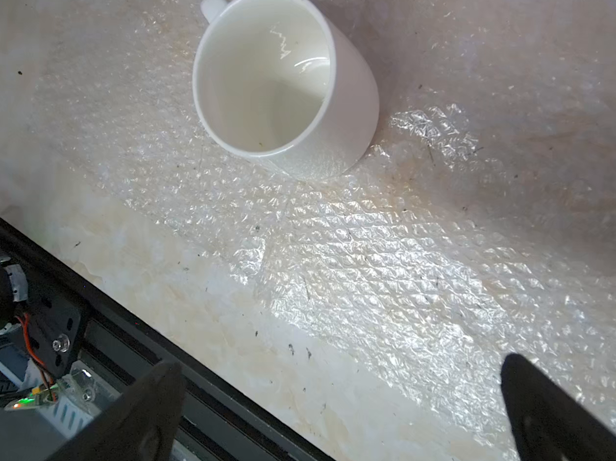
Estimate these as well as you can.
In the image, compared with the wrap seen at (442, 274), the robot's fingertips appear lower.
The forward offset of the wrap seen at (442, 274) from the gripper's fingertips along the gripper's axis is 114 mm.
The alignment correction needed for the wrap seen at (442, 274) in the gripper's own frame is 66 mm to the right and 57 mm down.
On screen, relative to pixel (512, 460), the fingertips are higher.
